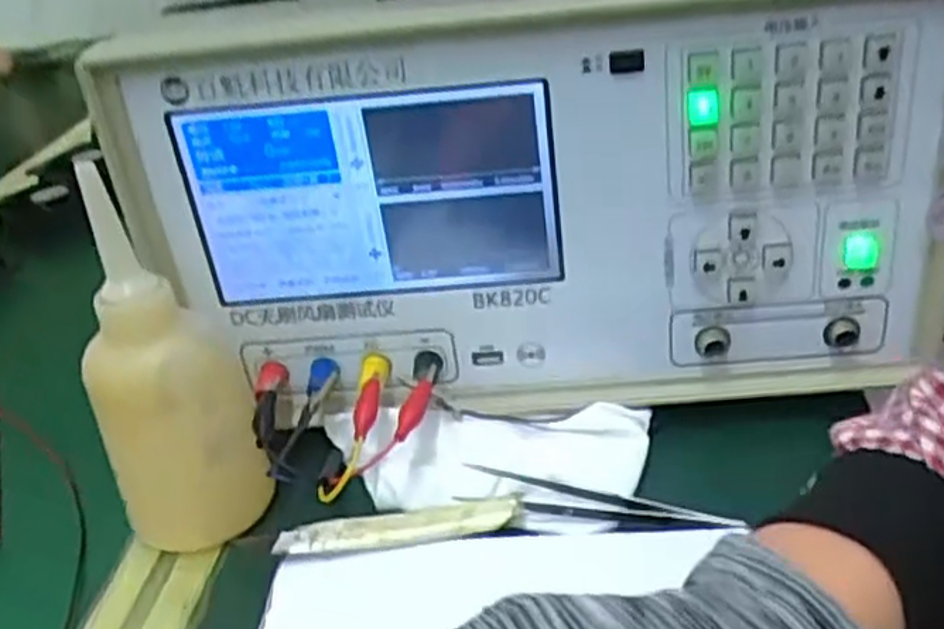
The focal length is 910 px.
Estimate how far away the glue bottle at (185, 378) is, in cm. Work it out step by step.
Edges: (86, 156), (218, 548)
Physical size: about 17.3 cm
Size in pixels = sqrt((218 - 86)^2 + (548 - 156)^2) = 414 px
Distance = focal length * physical size / size in pixels = 910 * 17.3 / 414 = 38.0 cm
